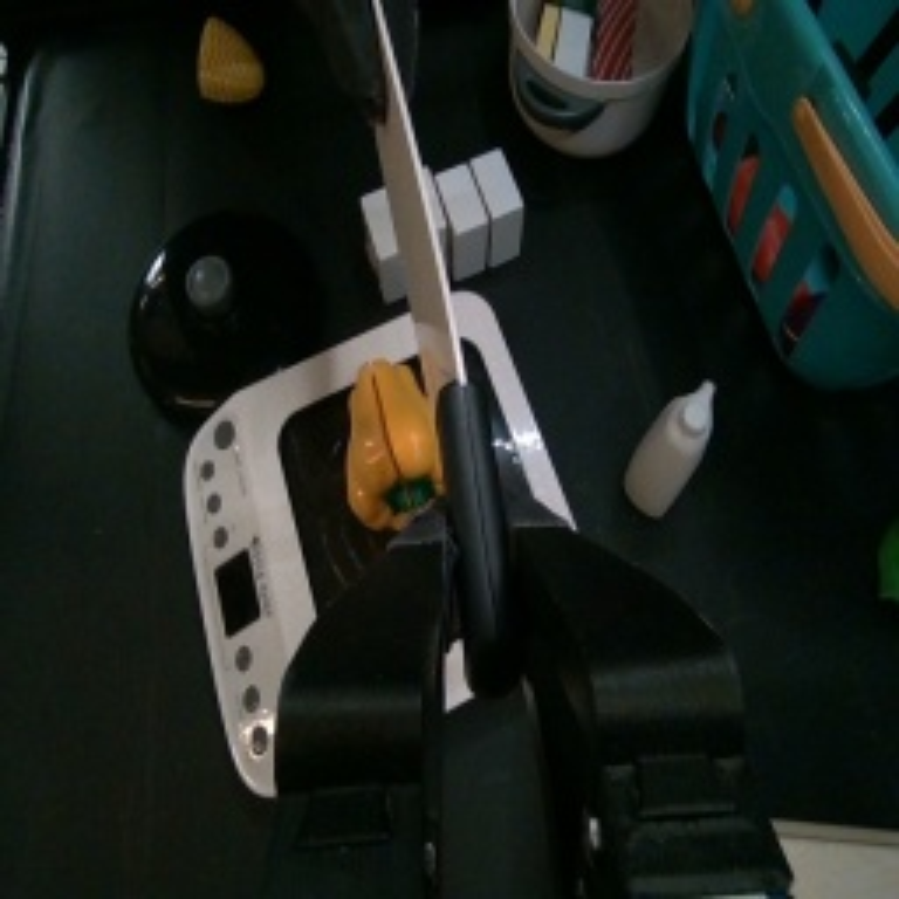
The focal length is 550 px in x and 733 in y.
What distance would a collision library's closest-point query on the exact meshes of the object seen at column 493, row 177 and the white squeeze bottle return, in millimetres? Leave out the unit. 122
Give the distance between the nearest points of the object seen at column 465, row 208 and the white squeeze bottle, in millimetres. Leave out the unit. 127
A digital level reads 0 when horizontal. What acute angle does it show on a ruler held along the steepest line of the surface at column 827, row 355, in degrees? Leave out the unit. 80
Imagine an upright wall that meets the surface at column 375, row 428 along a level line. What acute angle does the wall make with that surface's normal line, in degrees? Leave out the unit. 22
